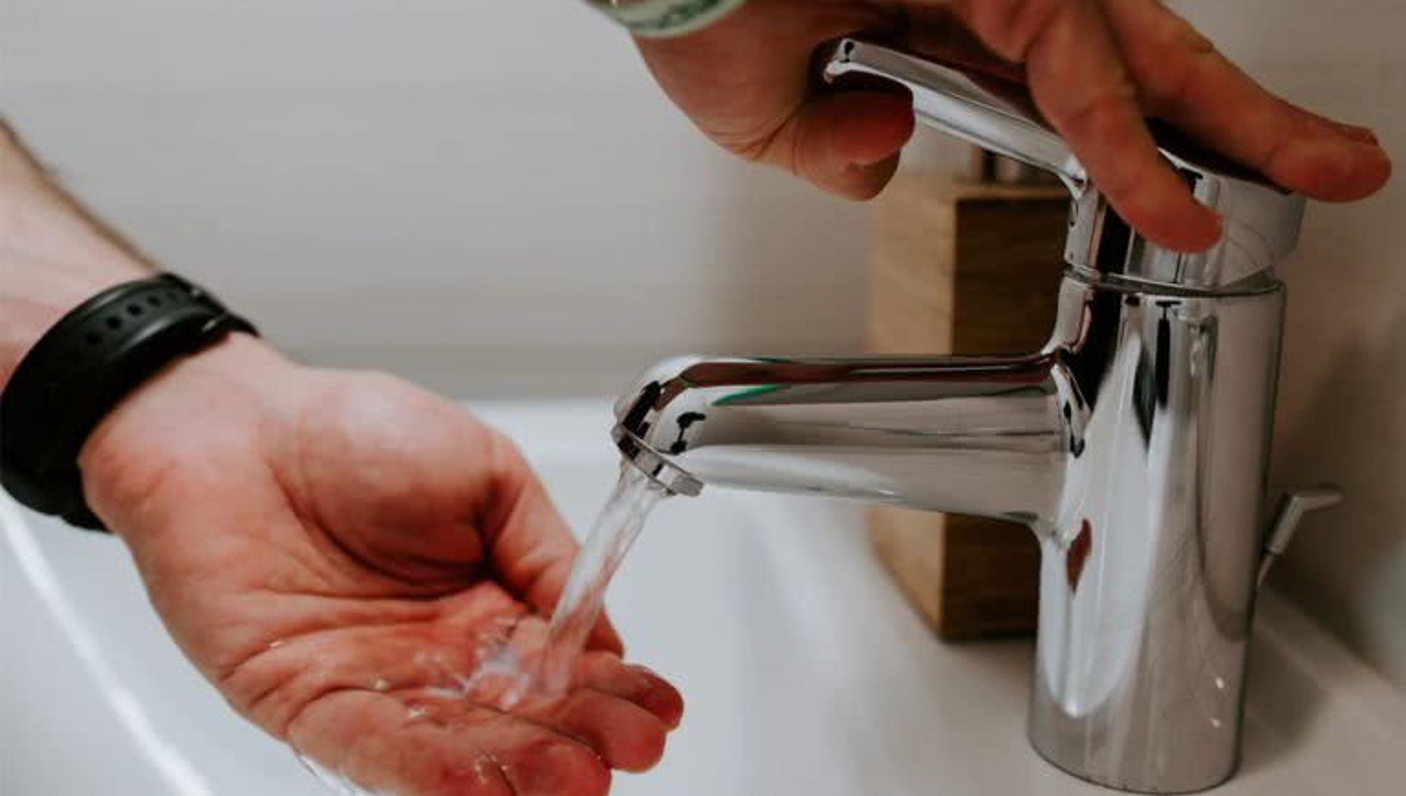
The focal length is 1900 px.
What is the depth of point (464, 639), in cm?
51.4
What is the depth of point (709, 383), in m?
0.393
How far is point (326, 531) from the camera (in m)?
0.529
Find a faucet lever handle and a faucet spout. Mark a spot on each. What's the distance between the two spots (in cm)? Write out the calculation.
Faucet lever handle: at (965, 107), depth ≈ 39.5 cm
Faucet spout: at (857, 429), depth ≈ 39.6 cm
Gap in the image plane ≈ 7.1 cm
Depth gap = 39.6 − 39.5 = 0.1 cm
Straight-line distance = √(gap in the image plane² + depth gap²) = √(7.1² + 0.1²) = 7.1 cm
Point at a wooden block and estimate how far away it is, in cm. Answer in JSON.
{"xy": [963, 310], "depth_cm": 48.6}
